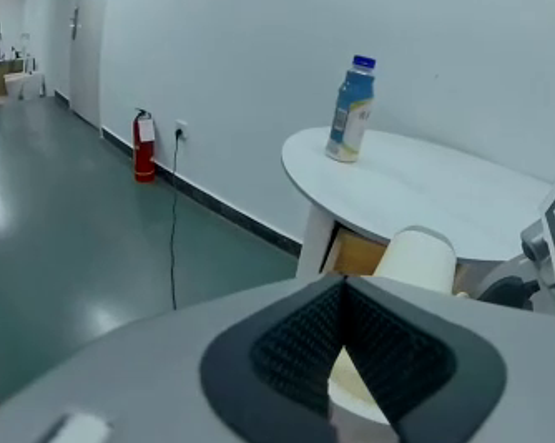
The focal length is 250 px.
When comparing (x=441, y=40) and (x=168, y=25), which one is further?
(x=168, y=25)

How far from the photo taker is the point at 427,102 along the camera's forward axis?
668mm

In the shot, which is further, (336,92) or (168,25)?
(168,25)

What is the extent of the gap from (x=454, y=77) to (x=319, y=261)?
2.366 ft

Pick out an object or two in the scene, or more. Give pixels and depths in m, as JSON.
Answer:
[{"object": "dryer", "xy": [416, 261], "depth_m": 0.187}]

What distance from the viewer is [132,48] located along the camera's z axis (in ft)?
4.704

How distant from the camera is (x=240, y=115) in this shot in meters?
1.139

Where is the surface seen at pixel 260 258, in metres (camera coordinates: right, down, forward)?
(-0.090, 0.188, 1.338)

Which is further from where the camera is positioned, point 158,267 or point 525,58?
point 158,267

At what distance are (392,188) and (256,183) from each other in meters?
0.938

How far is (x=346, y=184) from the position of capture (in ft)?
1.268

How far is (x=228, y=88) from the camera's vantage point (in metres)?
1.110

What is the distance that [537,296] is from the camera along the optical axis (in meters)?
0.121

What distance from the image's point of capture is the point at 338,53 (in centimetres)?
75.6

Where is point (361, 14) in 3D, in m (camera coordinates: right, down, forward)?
(0.264, -0.720, 0.639)

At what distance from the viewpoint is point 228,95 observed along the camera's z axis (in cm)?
112.6

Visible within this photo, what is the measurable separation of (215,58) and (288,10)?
462 millimetres

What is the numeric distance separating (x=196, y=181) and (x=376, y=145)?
1215 millimetres
